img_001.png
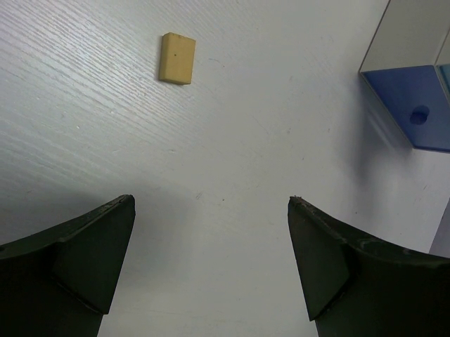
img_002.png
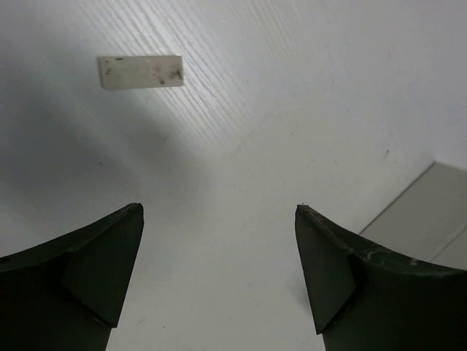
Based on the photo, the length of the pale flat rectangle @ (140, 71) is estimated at 5.8 cm.
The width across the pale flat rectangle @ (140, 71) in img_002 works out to 2.2 cm.
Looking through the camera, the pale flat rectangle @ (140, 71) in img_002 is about 20.0 cm away.
